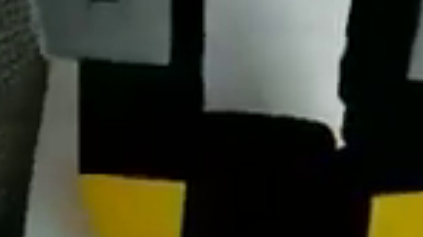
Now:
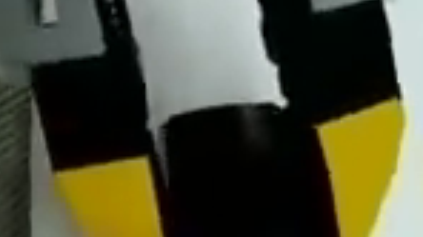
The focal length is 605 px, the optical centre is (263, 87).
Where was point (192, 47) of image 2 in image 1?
[249, 33]
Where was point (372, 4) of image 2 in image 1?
out of view
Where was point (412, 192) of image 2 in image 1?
out of view
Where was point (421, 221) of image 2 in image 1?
out of view
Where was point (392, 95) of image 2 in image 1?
out of view
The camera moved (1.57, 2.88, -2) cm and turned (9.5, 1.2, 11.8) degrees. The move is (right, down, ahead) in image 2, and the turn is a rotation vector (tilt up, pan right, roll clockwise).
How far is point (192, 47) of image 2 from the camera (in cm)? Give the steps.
Same point in image 1: (249, 33)
Lens distortion: small
With the camera's turn undone = (249, 33) rotated by (-9.5, -1.2, -11.8) degrees = (236, 138)
Disparity in y = 138 - 47 = 91 px
Pixels from centre = 138 - 87 = 51 px
Depth = (focal length * move down - pixels from centre * move ahead) / disparity = (605 * 2.88 - 51 * (-2)) / 91 = (1742.4 - (-102)) / 91 = 1844.4 / 91 = 20.3 cm
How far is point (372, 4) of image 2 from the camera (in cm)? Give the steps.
Same point in image 1: out of view, so can't triangulate
Estimated depth: about 12.9 cm
